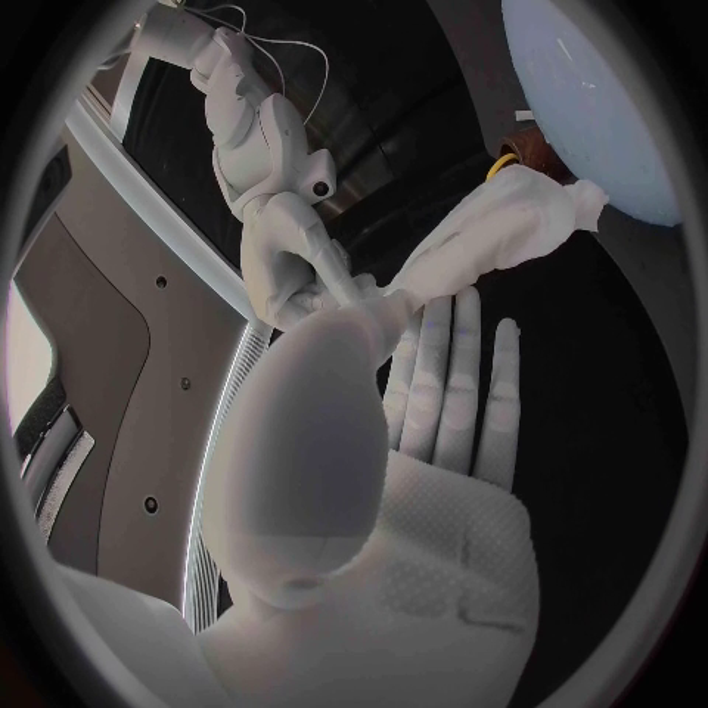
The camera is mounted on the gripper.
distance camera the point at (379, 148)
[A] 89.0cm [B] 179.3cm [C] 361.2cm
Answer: [A] 89.0cm
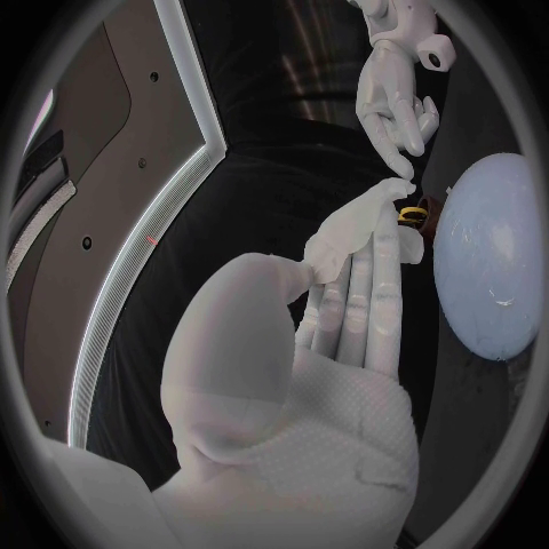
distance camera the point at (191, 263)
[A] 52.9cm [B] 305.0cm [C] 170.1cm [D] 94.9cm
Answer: [D] 94.9cm
